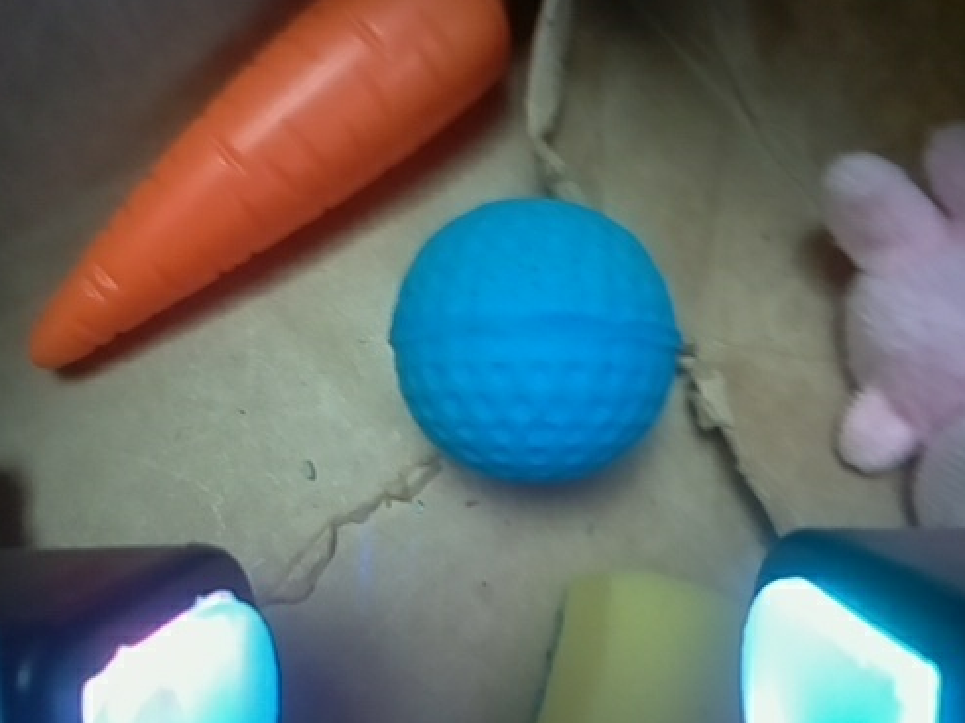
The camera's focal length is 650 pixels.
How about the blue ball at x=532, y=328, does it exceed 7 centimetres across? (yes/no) No
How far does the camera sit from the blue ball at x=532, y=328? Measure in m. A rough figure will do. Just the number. 0.08
